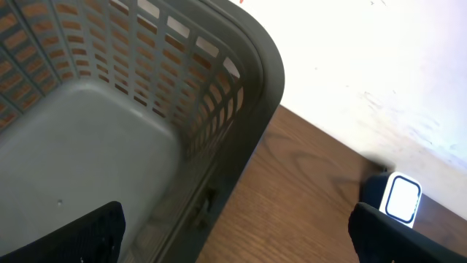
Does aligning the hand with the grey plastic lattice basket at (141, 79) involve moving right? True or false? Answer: false
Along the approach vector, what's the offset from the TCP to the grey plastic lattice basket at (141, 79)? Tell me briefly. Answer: Still 276 millimeters.
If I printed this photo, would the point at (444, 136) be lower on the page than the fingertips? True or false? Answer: False.
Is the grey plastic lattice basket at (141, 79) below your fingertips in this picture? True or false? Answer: False.
